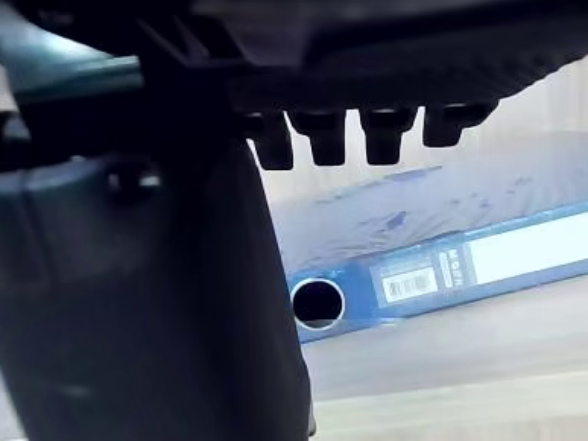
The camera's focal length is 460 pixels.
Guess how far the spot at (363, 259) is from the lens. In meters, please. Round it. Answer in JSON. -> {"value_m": 0.20}
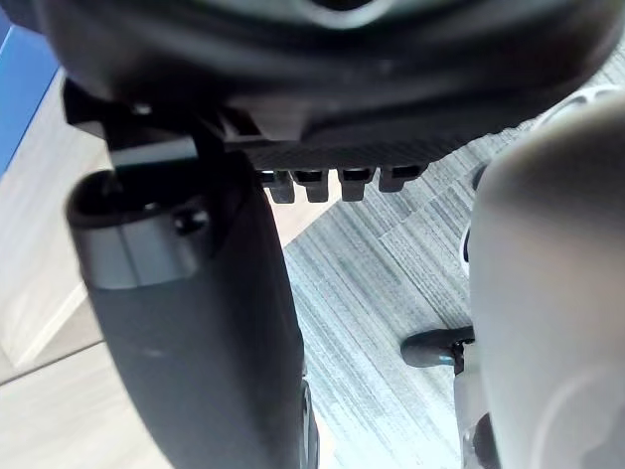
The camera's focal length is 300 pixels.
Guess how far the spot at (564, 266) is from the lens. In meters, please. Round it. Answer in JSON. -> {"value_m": 0.11}
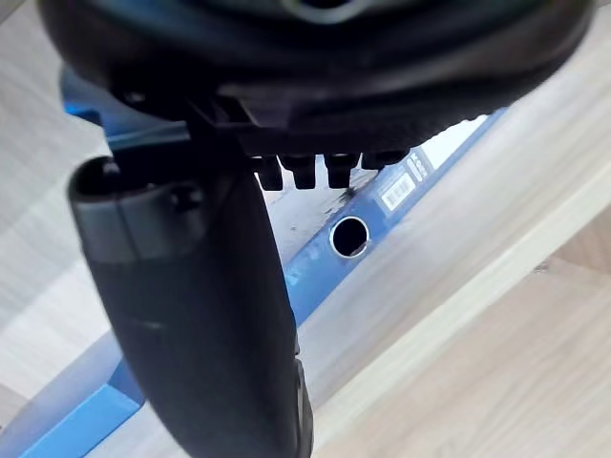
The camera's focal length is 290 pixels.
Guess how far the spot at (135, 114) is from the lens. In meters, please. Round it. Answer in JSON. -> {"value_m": 0.05}
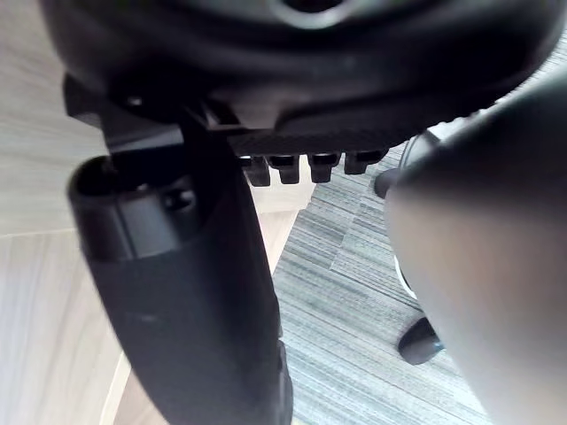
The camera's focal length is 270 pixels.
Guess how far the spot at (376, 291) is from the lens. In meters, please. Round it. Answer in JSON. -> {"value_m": 0.61}
